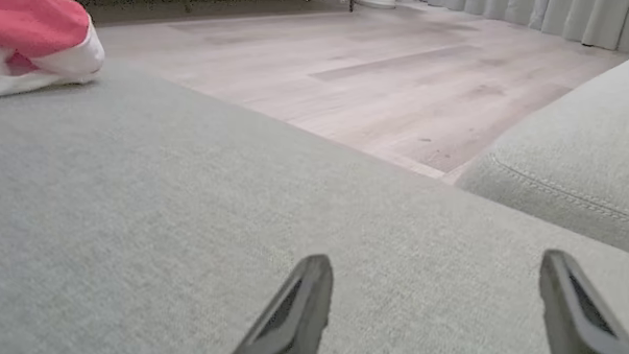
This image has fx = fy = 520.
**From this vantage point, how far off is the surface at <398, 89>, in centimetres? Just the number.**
179.0

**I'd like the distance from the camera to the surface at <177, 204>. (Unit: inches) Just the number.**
9.3

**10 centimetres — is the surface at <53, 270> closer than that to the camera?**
No

